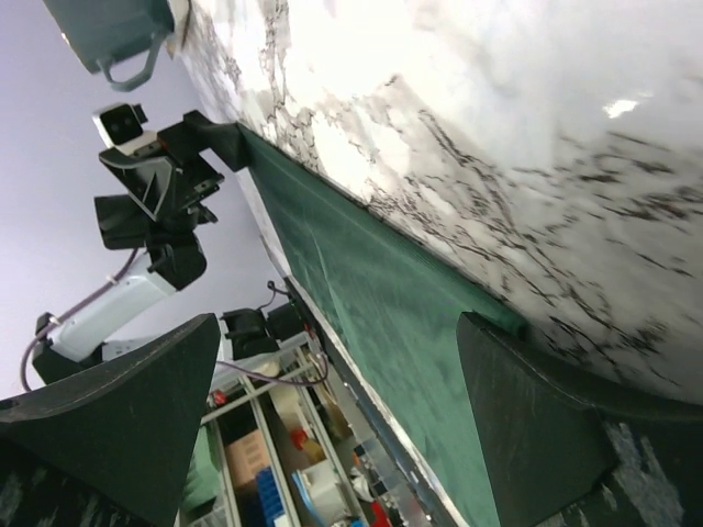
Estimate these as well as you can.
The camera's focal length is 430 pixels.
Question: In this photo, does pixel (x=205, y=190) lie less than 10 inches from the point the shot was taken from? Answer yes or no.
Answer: No.

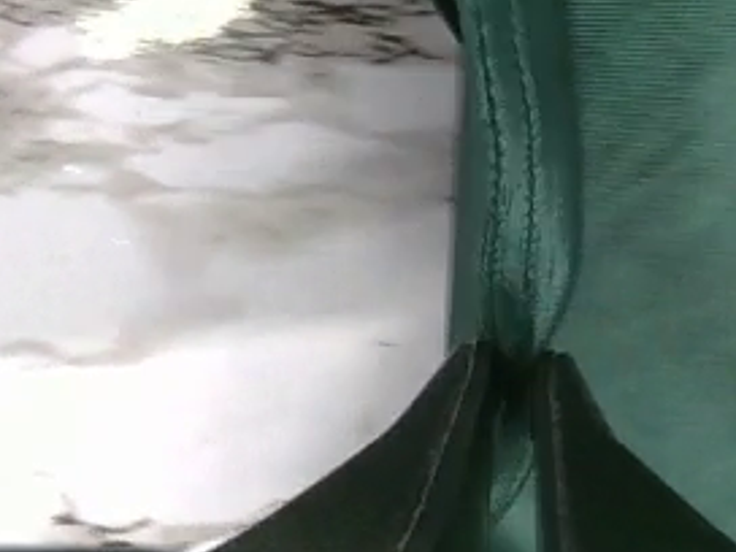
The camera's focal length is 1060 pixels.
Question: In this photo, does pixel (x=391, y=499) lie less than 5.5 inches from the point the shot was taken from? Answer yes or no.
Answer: Yes.

